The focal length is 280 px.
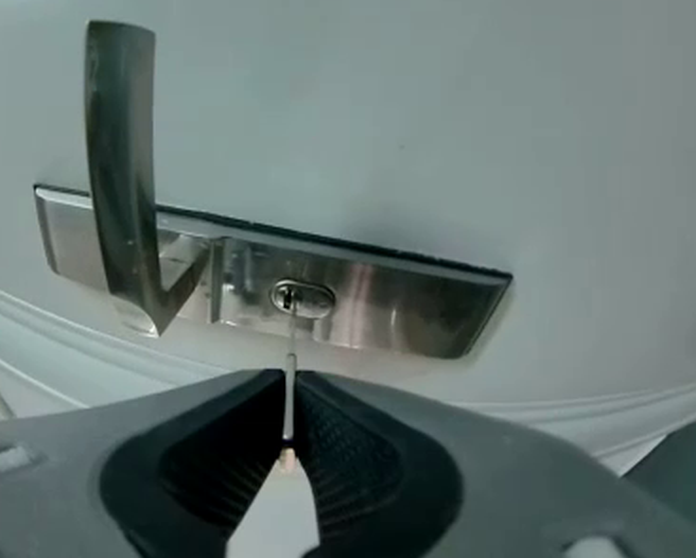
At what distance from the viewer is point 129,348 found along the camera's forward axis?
0.191m

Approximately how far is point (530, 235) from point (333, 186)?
0.116 meters

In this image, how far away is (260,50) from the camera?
0.308ft

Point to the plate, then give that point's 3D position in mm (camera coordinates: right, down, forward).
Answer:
[413, 305], at (37, 15, 167)

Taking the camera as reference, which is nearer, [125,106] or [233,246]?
[125,106]

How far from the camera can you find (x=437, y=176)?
0.133 metres

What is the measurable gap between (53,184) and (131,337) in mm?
127

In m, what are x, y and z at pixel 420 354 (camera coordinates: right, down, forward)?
(0.049, 0.050, 0.194)

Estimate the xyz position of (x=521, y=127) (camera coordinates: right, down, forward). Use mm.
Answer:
(88, -69, 121)

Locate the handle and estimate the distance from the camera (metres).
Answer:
(121, 152), 0.068 metres

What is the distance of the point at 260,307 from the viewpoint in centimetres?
16.0

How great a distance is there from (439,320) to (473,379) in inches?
3.22

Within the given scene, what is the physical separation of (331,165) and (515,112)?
93 mm

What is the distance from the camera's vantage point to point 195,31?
85 mm

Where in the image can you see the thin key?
(290,379)

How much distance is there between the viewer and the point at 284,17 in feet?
0.287

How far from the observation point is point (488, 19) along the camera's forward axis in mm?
93

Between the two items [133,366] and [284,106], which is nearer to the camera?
[284,106]

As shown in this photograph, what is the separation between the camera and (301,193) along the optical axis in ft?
0.434

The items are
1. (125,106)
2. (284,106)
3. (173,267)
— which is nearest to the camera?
(125,106)

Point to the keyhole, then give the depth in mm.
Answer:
(299, 297), 158 mm
